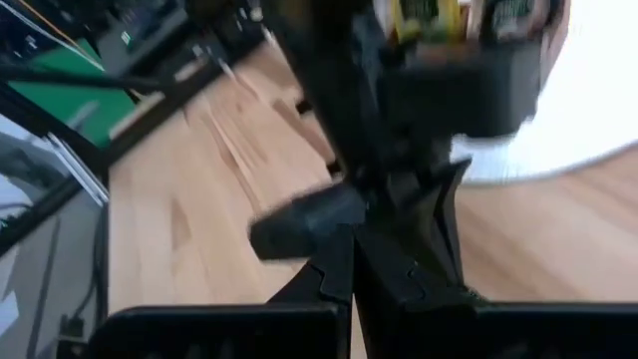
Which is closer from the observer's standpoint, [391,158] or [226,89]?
[391,158]

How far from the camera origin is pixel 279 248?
129 mm

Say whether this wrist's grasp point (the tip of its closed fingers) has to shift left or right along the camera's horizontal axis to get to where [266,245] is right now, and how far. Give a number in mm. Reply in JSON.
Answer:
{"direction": "left", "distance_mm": 35}

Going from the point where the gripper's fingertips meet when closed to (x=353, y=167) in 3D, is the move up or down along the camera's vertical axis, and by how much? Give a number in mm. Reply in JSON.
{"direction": "up", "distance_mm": 26}

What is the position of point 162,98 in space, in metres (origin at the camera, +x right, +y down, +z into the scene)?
(-0.338, -0.173, 0.674)

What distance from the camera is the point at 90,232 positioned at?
1.719ft

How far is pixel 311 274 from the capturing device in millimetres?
69

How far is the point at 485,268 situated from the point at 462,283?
1.52 inches

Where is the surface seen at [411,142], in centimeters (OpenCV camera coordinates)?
(4.3, -1.9, 15.8)

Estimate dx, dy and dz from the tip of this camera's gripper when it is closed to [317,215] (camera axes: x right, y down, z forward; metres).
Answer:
(-0.013, -0.005, 0.015)

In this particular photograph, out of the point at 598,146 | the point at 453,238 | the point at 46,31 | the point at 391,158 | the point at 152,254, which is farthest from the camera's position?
the point at 46,31

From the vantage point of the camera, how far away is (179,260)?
0.38 meters

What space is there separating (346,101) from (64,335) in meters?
0.39

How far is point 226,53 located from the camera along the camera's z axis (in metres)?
0.64

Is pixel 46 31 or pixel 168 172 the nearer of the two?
pixel 168 172

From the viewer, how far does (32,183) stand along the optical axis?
1.81 m

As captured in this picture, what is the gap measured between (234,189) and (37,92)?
1.387 ft

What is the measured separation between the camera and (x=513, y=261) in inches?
8.61

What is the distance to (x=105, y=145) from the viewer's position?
0.66 meters

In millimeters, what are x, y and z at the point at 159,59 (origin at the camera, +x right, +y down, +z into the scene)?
(-450, -331, 874)

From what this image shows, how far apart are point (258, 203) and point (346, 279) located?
1.040 feet

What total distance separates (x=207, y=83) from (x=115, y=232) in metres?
0.33

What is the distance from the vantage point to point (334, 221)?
0.13m

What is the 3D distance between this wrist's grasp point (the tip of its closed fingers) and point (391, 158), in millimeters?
62

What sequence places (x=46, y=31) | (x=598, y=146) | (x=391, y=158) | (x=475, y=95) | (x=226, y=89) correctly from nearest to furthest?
(x=475, y=95) → (x=391, y=158) → (x=598, y=146) → (x=226, y=89) → (x=46, y=31)

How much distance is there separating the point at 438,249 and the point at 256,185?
26.0 cm

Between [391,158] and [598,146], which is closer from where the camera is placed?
[391,158]
